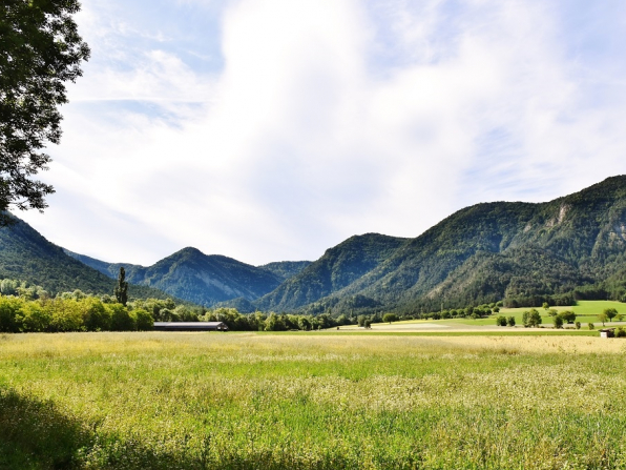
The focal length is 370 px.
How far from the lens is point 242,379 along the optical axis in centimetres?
1759

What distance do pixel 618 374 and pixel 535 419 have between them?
14.5m

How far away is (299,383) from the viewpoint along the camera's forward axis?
16615 mm

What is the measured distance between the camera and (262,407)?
12.4 m

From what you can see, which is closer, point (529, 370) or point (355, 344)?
point (529, 370)

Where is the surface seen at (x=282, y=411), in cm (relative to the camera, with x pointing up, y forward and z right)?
(-561, 1170, -98)

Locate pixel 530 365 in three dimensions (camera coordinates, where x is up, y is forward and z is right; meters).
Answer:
(-8.85, 24.74, 14.82)

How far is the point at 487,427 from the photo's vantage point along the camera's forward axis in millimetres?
9402

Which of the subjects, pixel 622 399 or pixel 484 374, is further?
pixel 484 374

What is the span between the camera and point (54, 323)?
78087 millimetres

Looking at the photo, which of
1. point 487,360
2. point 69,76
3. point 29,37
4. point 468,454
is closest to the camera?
point 468,454

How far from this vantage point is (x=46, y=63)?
11667 millimetres

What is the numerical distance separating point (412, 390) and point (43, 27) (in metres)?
18.4

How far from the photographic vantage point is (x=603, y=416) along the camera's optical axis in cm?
1054

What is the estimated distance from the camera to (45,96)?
1236 cm

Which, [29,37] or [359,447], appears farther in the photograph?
[29,37]

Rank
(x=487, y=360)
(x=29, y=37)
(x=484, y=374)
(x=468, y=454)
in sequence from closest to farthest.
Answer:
1. (x=468, y=454)
2. (x=29, y=37)
3. (x=484, y=374)
4. (x=487, y=360)

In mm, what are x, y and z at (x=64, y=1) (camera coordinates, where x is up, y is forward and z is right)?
(7097, 11340, -7552)

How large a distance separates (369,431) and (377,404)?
2958 millimetres

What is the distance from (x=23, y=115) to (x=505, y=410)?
17.8 meters

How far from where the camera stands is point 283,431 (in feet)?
30.5

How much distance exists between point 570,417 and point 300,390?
30.3 feet

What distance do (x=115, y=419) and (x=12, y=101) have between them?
9.97 meters
